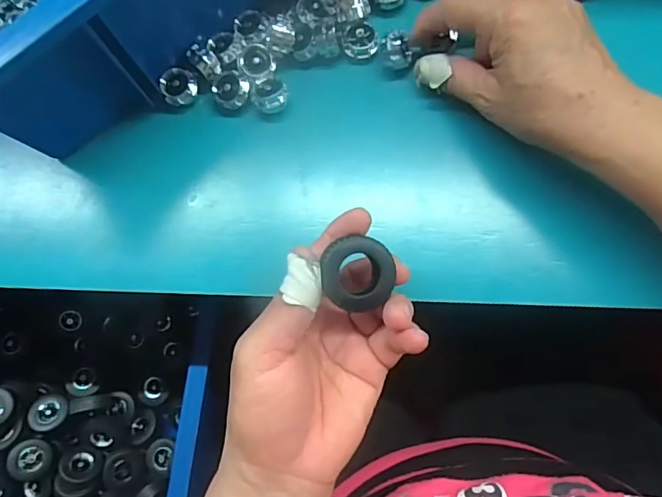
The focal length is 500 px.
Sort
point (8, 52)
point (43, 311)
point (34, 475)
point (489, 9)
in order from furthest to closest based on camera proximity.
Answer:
point (43, 311), point (34, 475), point (489, 9), point (8, 52)

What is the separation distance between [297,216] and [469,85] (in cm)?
13.3

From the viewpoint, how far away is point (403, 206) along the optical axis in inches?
12.66

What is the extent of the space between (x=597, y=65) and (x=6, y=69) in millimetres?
297

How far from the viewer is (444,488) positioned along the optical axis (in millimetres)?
295

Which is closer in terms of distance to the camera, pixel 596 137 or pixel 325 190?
pixel 596 137

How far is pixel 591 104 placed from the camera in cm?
25.5

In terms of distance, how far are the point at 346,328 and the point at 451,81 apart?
0.544 ft

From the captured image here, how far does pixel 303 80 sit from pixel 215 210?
0.354 ft

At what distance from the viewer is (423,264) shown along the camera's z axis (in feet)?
1.023

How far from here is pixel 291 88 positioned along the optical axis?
1.119ft

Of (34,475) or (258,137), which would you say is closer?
(258,137)

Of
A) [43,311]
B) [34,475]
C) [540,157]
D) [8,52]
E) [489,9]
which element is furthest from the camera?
[43,311]

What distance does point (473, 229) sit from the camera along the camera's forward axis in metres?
0.312

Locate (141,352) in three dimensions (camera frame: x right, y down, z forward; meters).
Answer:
(-0.197, 0.108, 0.521)

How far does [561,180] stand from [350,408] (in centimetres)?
19.0

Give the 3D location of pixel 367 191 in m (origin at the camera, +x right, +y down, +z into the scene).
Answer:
(0.024, -0.037, 0.326)

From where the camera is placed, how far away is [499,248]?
30.8 cm

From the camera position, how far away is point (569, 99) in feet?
0.845

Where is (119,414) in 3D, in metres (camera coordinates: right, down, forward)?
(-0.216, 0.169, 0.512)

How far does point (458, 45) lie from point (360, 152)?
0.098 m

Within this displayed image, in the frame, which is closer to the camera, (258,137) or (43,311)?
(258,137)

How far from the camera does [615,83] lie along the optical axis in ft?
0.847
